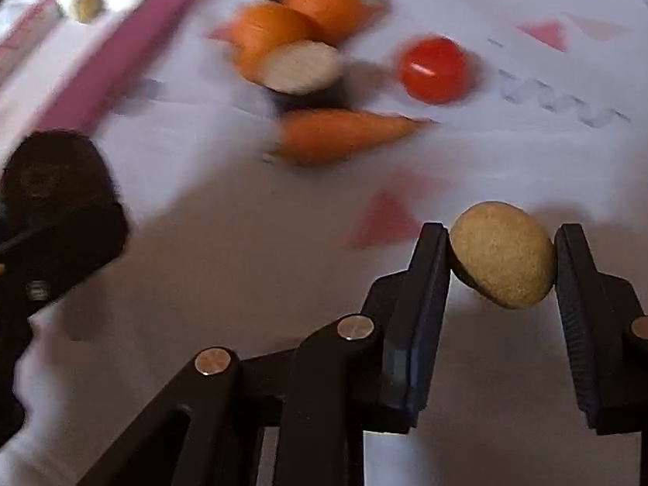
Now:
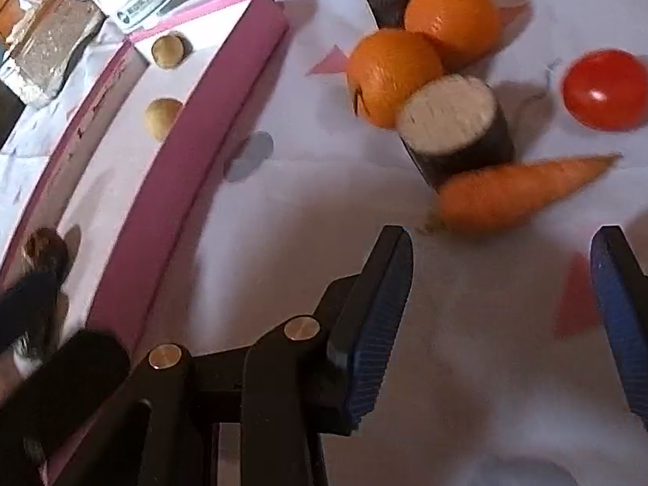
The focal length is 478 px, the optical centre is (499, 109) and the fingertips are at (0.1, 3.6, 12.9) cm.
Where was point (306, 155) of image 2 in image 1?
[185, 98]
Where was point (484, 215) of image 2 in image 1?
[310, 145]
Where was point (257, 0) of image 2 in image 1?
out of view
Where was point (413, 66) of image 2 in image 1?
[282, 31]
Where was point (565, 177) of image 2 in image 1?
[383, 127]
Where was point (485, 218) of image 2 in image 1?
[310, 147]
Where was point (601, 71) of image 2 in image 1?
[428, 52]
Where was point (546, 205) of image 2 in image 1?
[365, 148]
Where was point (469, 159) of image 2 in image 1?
[309, 102]
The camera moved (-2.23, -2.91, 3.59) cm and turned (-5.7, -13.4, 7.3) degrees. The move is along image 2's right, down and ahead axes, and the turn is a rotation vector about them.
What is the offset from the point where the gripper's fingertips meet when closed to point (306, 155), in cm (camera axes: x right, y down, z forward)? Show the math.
Same point in image 1: (185, 98)
Lens distortion: significant, but it mostly cancels in the depth
Corrected for the turn = (185, 98) rotated by (5.7, 13.4, -7.3) degrees = (323, 83)
Disparity in y = 83 - 155 = -72 px
Pixels from centre = 83 - 109 = -26 px
Depth = (focal length · move down - pixels from centre · move ahead) / disparity = (478 · (-2.91) - (-26) · 3.59) / (-72) = (-1390.98 - (-93.34)) / (-72) = -1297.64 / (-72) = 18.0 cm
Right of the camera ≈ -7.8 cm
Down from the camera ≈ 1.9 cm
Offset = (right, down, depth) - fingertips = (-7.8, 1.9, 18.0) - (0.1, 3.6, 12.9) = (-7.9, -1.7, 5.1) cm
Would the fingertips close on that exact spot? no
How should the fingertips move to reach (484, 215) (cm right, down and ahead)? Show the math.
Same point in image 1: (310, 145)
Lens distortion: small
Corrected for the turn = (310, 145) rotated by (5.7, 13.4, -7.3) degrees = (433, 112)
Disparity in y = 112 - 215 = -103 px
Pixels from centre = 112 - 109 = 3 px
Depth = (focal length · move down - pixels from centre · move ahead) / disparity = (478 · (-2.91) - 3 · 3.59) / (-103) = (-1390.98 - 10.77) / (-103) = -1401.75 / (-103) = 13.6 cm
Right of the camera = (x - centre x) · depth / focal length = (484 - 499) · 13.6 / 478 = -0.4 cm
Down from the camera = (y - centre y) · depth / focal length = (215 - 109) · 13.6 / 478 = 3.0 cm
Offset = (right, down, depth) - fingertips = (-0.4, 3.0, 13.6) - (0.1, 3.6, 12.9) = (-0.5, -0.6, 0.7) cm
Would the fingertips close on that exact spot? maybe
